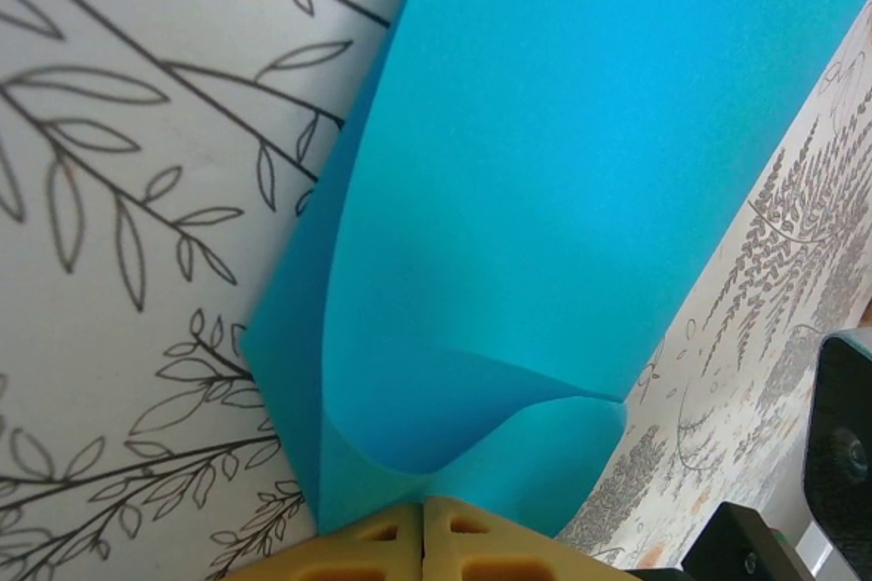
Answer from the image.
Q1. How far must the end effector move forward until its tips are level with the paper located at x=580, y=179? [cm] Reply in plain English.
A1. About 1.4 cm along the axis.

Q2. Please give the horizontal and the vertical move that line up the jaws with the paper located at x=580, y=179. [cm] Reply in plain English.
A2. 2.2 cm right and 5.3 cm up, then it's aligned.

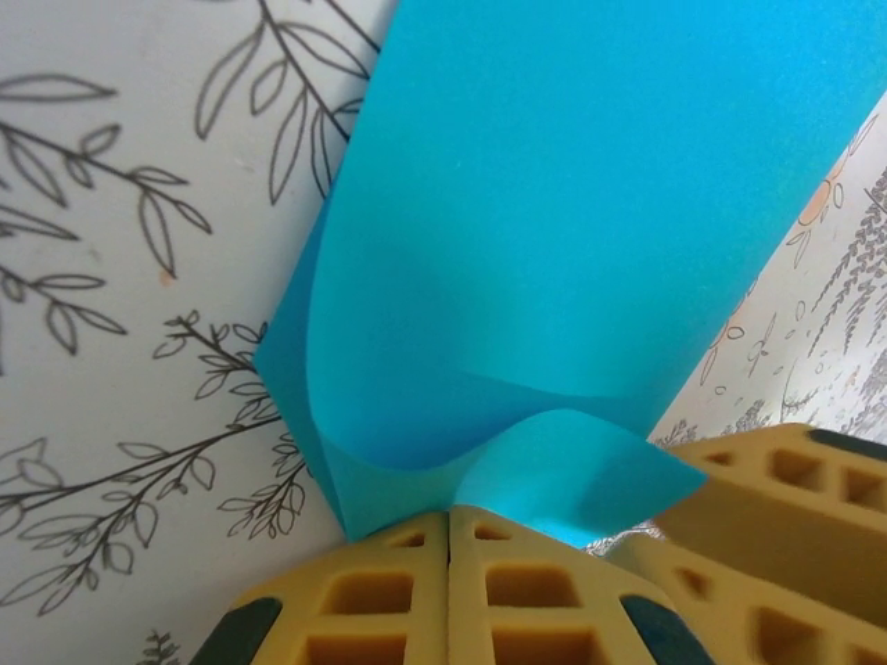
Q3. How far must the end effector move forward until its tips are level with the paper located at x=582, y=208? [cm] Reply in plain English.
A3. About 0.8 cm along the axis.

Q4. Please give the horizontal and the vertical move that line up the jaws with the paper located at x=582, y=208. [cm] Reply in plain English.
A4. 1.9 cm right and 5.4 cm up, then it's aligned.

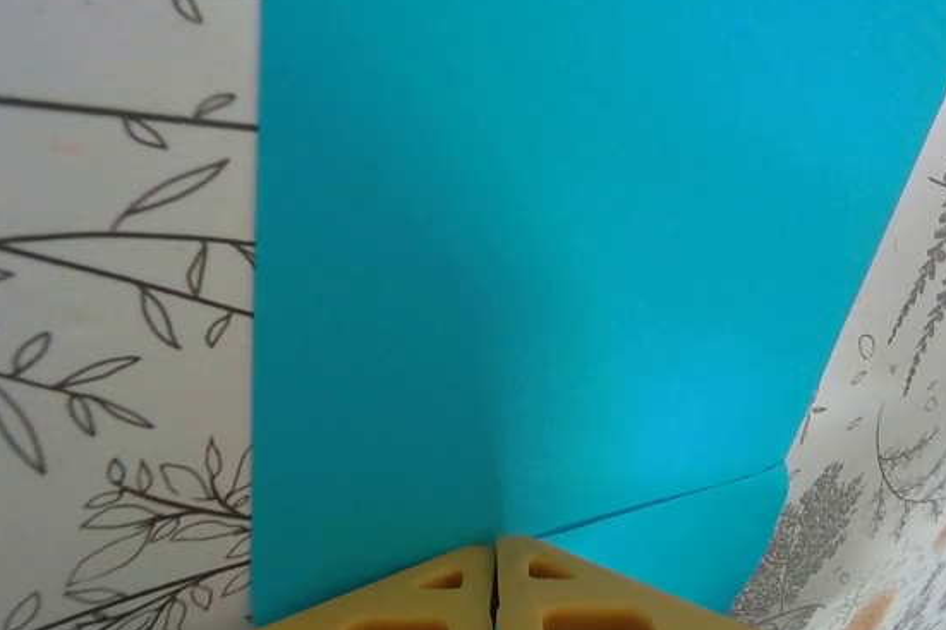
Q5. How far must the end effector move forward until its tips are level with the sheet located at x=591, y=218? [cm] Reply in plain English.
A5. About 0.5 cm along the axis.

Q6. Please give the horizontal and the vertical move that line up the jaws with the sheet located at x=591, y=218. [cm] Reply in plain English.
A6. 1.1 cm right and 4.9 cm up, then it's aligned.

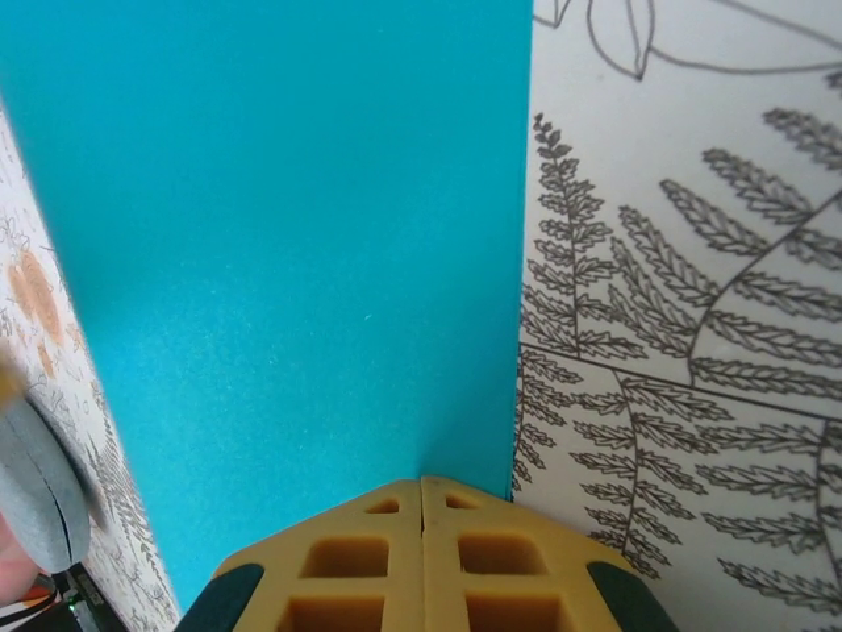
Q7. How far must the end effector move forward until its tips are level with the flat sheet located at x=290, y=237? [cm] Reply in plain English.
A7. About 2.1 cm along the axis.

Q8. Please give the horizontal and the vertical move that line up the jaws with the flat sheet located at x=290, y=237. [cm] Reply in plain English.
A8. 2.4 cm left and 4.3 cm up, then it's aligned.

